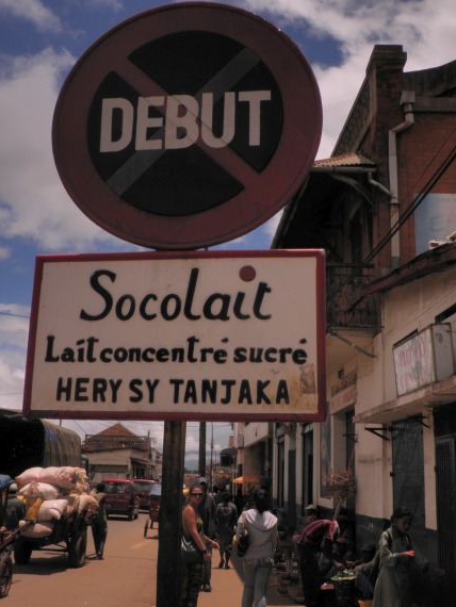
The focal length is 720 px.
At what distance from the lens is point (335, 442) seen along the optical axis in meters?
16.5

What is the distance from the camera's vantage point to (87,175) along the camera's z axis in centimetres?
229

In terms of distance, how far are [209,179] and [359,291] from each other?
1108cm

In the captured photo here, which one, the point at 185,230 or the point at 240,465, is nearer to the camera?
the point at 185,230

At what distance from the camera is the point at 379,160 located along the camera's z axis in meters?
13.8

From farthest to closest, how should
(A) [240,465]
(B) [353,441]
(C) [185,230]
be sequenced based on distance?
1. (A) [240,465]
2. (B) [353,441]
3. (C) [185,230]

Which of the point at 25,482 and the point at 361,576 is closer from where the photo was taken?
the point at 361,576

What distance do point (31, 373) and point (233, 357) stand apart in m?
0.61

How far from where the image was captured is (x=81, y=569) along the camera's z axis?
13.4 m

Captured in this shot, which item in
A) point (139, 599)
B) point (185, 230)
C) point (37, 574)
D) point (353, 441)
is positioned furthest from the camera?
point (353, 441)

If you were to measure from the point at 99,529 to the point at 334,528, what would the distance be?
588 cm

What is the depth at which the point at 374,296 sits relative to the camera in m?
13.5

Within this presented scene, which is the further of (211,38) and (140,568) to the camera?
(140,568)

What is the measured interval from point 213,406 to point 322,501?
54.2 feet

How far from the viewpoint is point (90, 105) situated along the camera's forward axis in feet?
7.62

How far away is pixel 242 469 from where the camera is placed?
41.9 meters

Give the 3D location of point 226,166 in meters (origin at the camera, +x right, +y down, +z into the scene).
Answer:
(-0.01, -0.42, 2.20)

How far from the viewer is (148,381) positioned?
207cm

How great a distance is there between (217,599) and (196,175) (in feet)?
33.6

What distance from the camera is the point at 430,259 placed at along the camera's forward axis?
30.5 ft

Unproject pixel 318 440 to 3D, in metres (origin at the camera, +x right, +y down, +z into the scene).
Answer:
(2.33, 3.55, 18.50)

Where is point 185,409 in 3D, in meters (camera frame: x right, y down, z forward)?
(-0.12, 0.30, 2.04)

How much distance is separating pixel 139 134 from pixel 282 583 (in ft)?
37.6
